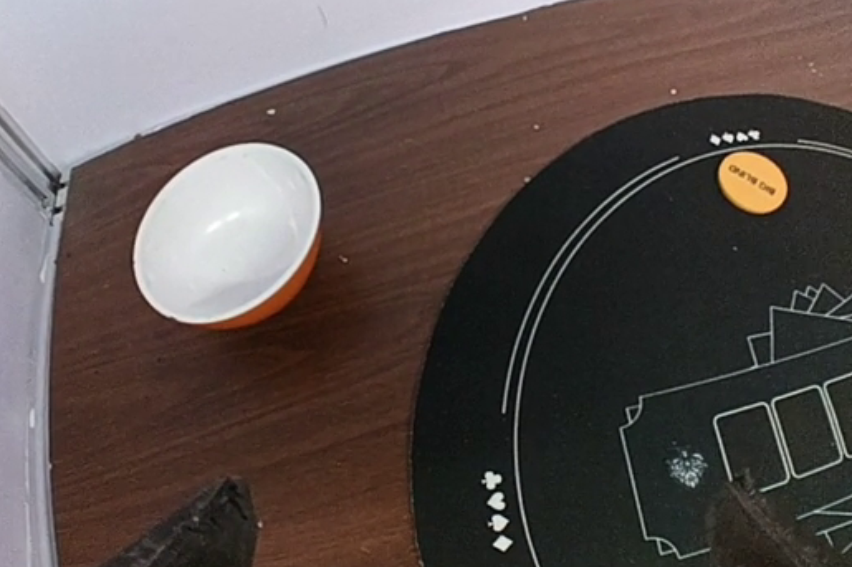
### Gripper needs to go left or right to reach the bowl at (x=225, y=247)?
left

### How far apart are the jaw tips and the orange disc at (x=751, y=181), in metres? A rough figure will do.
0.31m

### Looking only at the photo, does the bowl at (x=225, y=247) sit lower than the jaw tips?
no

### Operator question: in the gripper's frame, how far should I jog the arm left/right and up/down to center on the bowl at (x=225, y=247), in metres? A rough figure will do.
0.16m to the left and 0.06m down

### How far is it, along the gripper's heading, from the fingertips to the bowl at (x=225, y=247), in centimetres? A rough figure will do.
22cm

